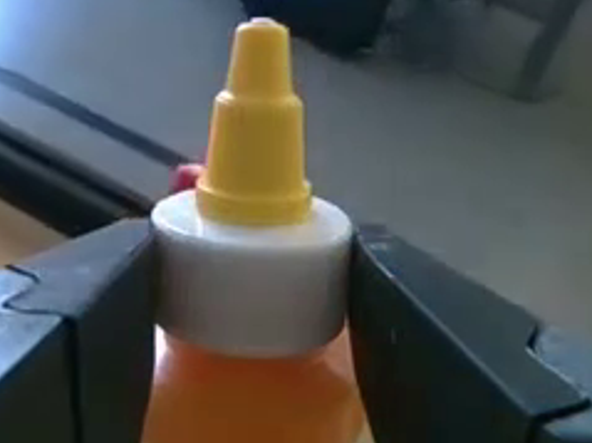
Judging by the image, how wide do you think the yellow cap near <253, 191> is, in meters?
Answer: 0.011 meters
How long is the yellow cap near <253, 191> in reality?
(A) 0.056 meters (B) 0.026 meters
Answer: B
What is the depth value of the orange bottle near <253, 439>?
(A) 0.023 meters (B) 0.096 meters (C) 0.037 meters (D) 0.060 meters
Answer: B
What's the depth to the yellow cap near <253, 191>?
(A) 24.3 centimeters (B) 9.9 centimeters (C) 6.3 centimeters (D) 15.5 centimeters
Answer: B
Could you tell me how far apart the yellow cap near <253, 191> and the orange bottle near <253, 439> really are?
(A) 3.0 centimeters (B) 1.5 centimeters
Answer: A
